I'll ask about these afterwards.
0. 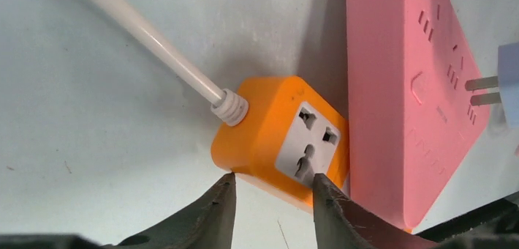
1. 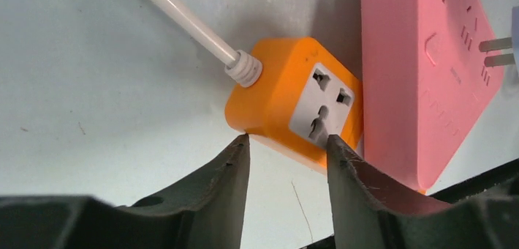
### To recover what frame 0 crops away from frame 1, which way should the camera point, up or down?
down

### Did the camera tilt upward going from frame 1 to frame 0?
yes

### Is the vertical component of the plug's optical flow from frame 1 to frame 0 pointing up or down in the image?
down

